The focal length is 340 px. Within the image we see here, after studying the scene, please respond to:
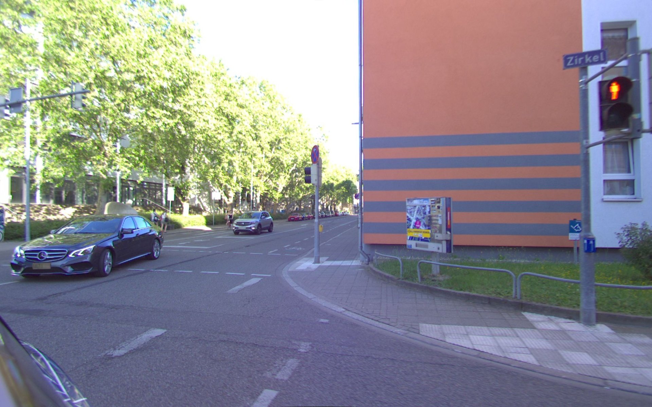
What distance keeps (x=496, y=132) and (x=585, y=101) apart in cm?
415

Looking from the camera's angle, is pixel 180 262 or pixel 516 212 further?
pixel 180 262

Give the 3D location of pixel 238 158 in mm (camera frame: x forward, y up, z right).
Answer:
(42381, 5392, -10259)

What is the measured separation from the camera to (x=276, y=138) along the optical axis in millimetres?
45541

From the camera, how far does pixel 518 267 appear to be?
7586 millimetres

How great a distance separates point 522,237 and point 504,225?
1.59ft

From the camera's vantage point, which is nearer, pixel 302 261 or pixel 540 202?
pixel 540 202

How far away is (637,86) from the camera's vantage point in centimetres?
349

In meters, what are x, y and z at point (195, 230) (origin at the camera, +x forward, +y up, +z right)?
(31.47, -2.56, -11.70)

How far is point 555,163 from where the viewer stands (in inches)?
329

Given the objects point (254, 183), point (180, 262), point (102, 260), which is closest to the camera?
point (102, 260)

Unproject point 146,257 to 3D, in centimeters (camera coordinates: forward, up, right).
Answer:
(1042, -167, -537)

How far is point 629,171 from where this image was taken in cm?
844

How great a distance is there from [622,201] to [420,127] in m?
5.04

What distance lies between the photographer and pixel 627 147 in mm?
8606

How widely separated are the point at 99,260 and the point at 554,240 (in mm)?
10997

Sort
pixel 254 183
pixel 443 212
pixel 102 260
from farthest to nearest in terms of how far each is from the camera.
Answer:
1. pixel 254 183
2. pixel 102 260
3. pixel 443 212

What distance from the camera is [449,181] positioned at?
8793 mm

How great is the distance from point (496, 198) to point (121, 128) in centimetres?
2199

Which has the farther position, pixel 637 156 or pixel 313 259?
pixel 313 259

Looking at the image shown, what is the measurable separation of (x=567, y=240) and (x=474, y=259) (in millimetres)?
2202

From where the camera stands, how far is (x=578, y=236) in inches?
309

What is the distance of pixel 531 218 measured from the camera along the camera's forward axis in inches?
332
